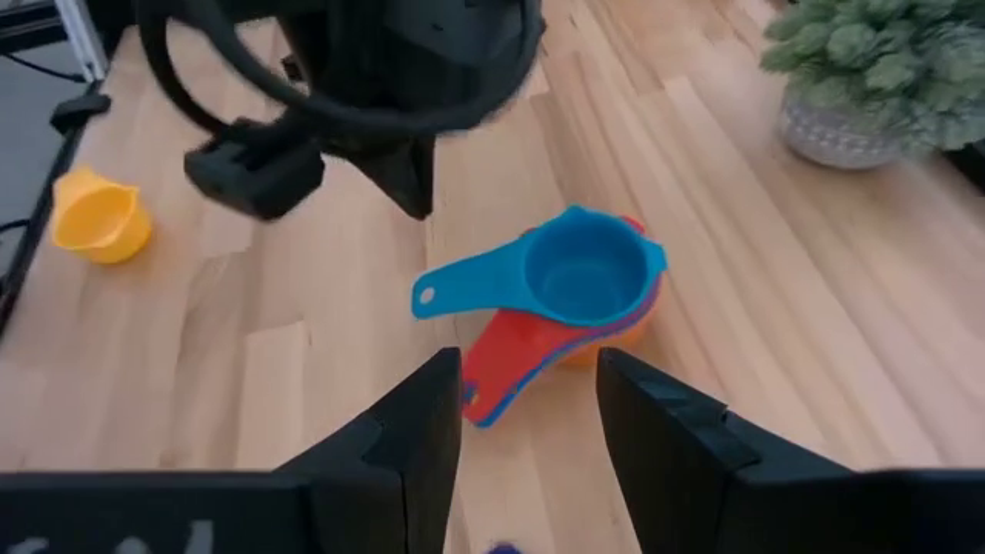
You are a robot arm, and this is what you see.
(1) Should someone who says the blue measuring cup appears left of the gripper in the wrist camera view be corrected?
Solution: Yes.
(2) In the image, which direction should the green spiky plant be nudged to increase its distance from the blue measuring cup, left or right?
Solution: Right.
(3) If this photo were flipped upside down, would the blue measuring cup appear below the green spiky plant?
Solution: No.
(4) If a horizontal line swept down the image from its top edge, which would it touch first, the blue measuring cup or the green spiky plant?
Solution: The green spiky plant.
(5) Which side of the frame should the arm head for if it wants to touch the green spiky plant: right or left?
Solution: Right.
